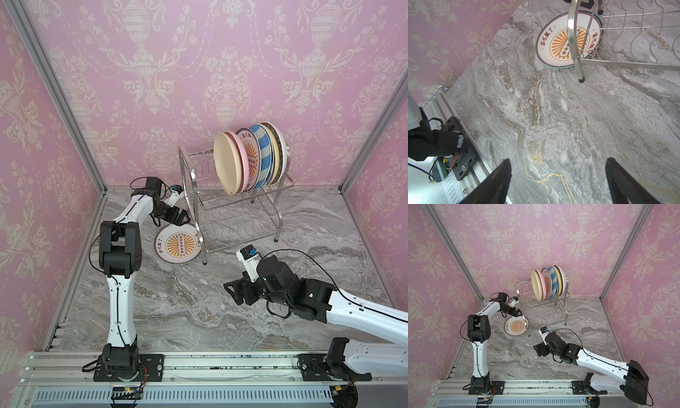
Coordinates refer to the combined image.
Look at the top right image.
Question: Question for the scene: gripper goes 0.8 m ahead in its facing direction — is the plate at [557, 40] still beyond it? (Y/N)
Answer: N

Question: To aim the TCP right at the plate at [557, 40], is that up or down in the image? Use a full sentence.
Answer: To be aimed dead at the plate at [557, 40], I should move in my camera view up.

